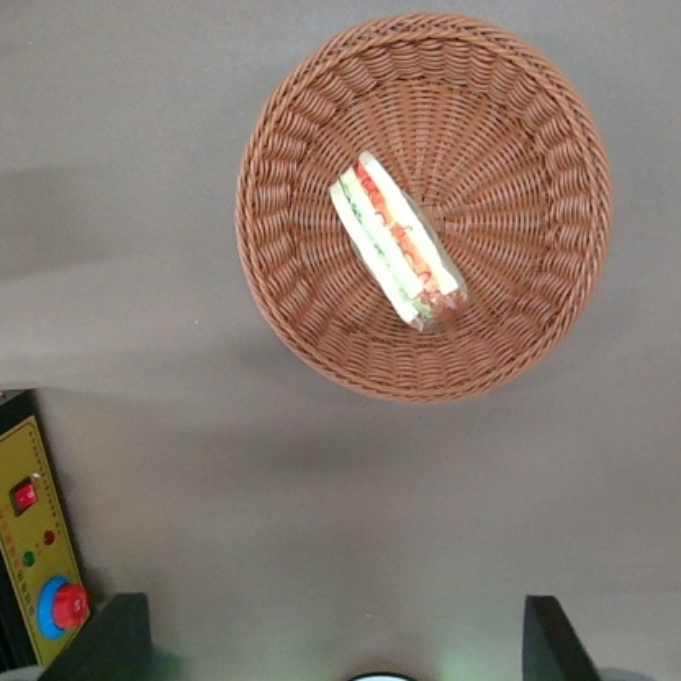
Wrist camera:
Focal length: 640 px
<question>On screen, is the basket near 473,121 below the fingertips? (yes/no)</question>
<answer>no</answer>
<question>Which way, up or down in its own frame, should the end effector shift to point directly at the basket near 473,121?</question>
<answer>up</answer>
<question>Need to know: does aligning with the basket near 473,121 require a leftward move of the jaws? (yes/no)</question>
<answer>no</answer>
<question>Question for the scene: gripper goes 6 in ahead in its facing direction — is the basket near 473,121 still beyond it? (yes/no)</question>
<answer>yes</answer>
